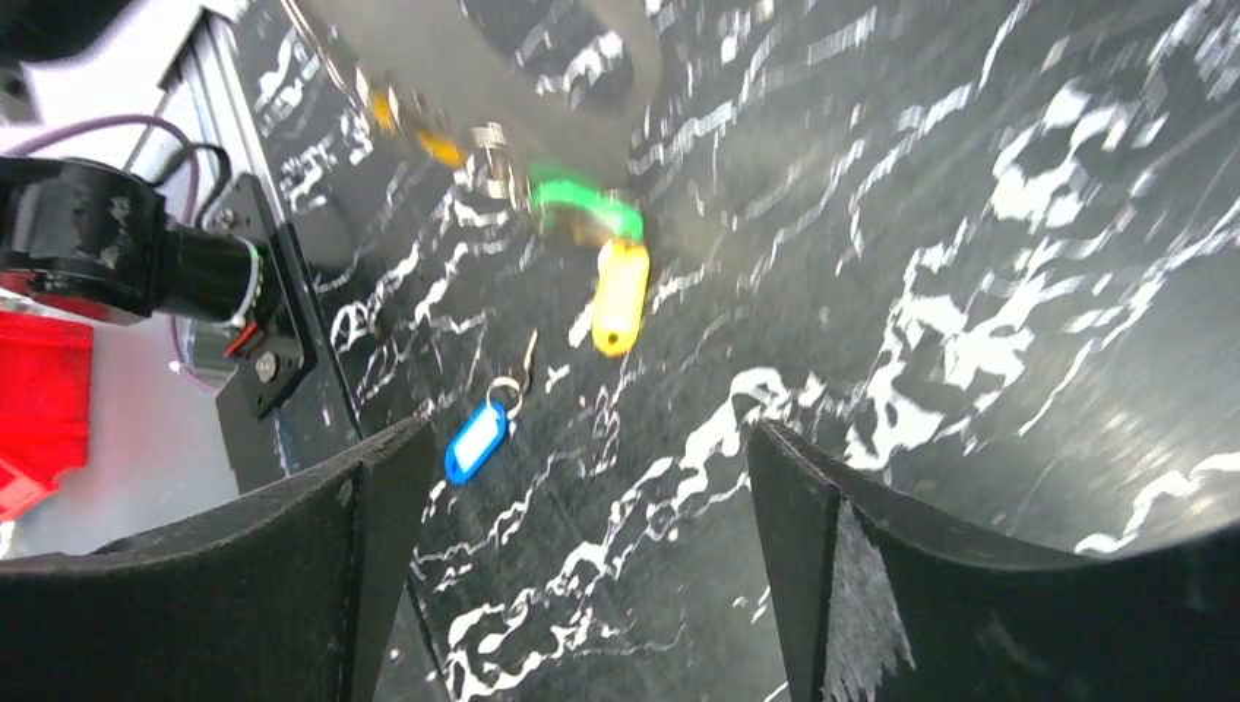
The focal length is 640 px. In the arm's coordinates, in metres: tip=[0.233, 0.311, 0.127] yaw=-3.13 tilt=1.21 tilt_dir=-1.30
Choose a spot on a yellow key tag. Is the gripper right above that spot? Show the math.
Yellow key tag: at (626, 266)
Spot straight below the gripper: (757, 466)
Error right in the image ~ -0.049 m
Error up in the image ~ 0.088 m
Image right, in the arm's axes = (cos(yaw), sin(yaw)) = (cos(-3.13), sin(-3.13)) = (-1.000, -0.012)
Image up, in the arm's axes = (-sin(yaw), cos(yaw)) = (0.012, -1.000)
Move = error right * image right + error up * image up = -0.049 * (-1.000, -0.012) + 0.088 * (0.012, -1.000) = (0.050, -0.087) m
Goal = tip + move = (0.233, 0.311) + (0.050, -0.087) = (0.283, 0.224) m
Distance to move = sqrt(0.050**2 + (-0.087)**2) = 0.100 m
Lined up (within 0.02 m)? 0.100 >= 0.02, so no
